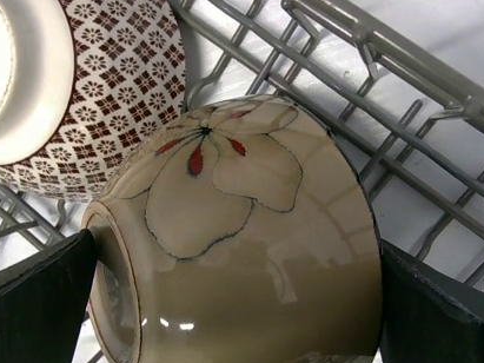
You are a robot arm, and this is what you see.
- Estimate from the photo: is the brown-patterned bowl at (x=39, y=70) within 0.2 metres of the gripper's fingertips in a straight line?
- Yes
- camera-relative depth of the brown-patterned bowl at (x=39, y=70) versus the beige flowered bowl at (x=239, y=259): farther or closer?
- Farther
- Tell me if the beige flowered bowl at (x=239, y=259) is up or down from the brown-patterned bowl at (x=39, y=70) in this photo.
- Down
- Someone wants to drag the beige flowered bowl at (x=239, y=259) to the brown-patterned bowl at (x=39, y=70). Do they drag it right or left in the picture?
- Left
